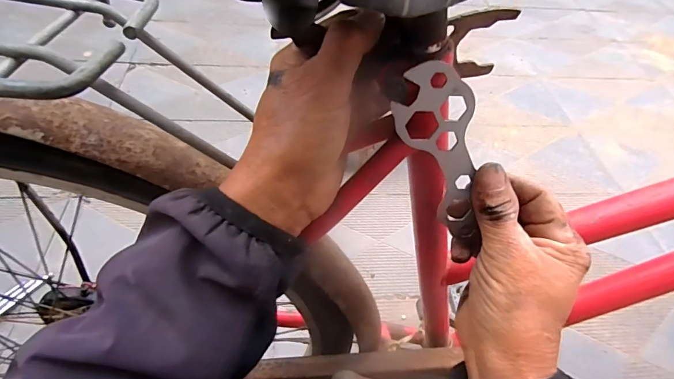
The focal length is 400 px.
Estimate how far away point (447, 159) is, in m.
0.237
